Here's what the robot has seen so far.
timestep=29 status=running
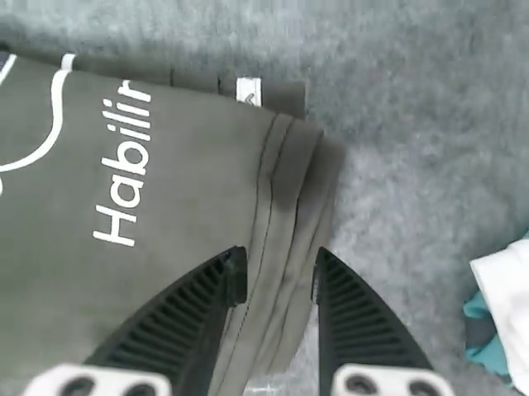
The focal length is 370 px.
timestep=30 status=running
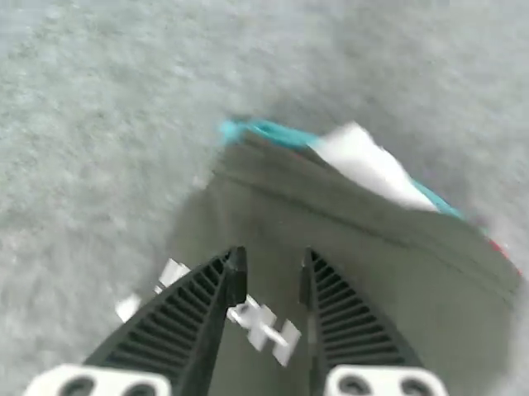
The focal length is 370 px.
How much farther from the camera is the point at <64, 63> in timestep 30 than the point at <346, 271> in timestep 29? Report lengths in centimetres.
9.2
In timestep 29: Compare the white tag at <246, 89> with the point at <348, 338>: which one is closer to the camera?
point at <348, 338>
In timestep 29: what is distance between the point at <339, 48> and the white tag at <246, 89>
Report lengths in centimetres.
4.4
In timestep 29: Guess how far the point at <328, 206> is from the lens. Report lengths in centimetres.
18.1
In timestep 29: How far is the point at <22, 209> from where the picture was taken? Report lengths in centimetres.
16.5
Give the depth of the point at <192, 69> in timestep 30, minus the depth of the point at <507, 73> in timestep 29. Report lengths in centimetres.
5.9
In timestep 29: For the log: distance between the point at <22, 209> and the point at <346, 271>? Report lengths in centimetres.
14.3
